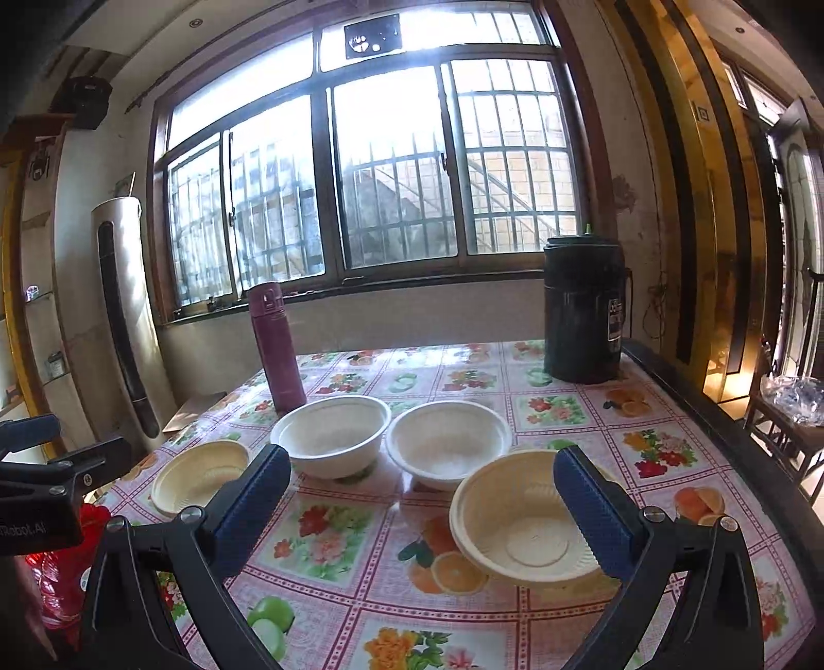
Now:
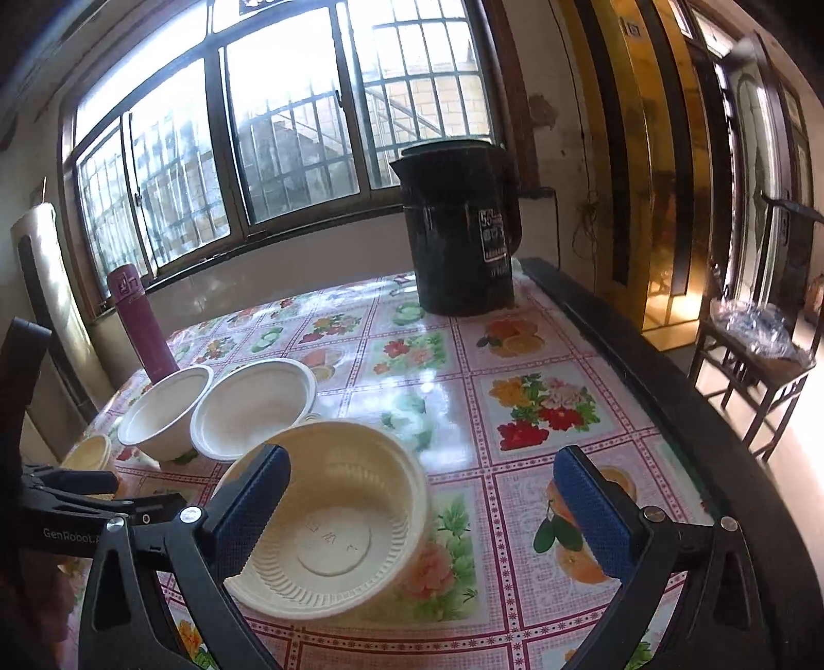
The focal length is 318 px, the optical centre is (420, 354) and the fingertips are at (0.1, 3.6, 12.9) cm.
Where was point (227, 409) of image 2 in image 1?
[413, 439]
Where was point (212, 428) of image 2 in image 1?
[404, 453]
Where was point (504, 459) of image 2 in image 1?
[644, 483]
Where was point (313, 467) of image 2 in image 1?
[517, 487]
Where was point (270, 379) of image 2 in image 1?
[453, 417]
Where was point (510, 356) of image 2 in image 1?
[630, 417]
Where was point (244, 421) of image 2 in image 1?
[429, 450]
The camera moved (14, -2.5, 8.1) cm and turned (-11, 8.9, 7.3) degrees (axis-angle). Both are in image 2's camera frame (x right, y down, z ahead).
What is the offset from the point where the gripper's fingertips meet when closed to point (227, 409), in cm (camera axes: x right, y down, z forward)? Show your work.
Same point in image 1: (413, 439)
Lens distortion: too large to triangulate
Estimated depth ≈ 27.9 cm
Right of the camera ≈ -19.9 cm
Down from the camera ≈ 5.6 cm
From the fingertips = (right, down, depth) - fingertips = (-19.9, 5.6, 27.9) - (0.1, 3.6, 12.9) = (-20.0, 2.0, 15.0) cm
Would the fingertips close on that exact spot? no
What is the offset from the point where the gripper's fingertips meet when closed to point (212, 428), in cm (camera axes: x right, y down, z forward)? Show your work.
Same point in image 1: (404, 453)
Lens distortion: too large to triangulate
Estimated depth ≈ 25.1 cm
Right of the camera ≈ -20.0 cm
Down from the camera ≈ 7.0 cm
From the fingertips = (right, down, depth) - fingertips = (-20.0, 7.0, 25.1) - (0.1, 3.6, 12.9) = (-20.1, 3.4, 12.2) cm
Would the fingertips close on that exact spot? no
